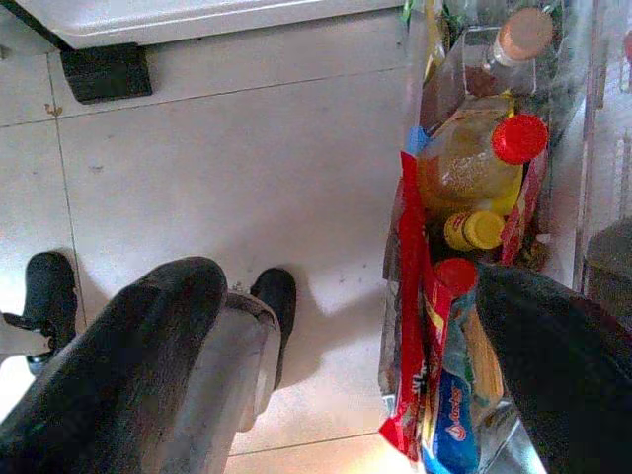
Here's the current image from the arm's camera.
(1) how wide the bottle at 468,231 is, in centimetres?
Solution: 2.6 cm
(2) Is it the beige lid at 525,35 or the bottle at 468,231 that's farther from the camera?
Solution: the bottle
